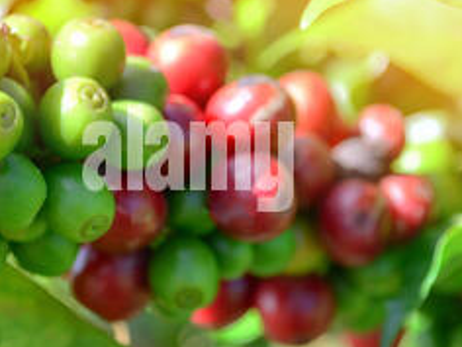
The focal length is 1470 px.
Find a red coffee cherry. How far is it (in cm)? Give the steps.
Location: (251, 197)
Opposite edges: (228, 157), (277, 234)
Size in the image = √((277 − 228)² + (234 − 157)²) = 91 px
Real size ≈ 1.5 cm
Depth = focal length × real size / size in the image = 1470 × 1.5 / 91 = 24.2 cm
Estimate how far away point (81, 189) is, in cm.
21.3
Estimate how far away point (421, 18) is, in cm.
28.6
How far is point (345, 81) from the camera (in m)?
0.308
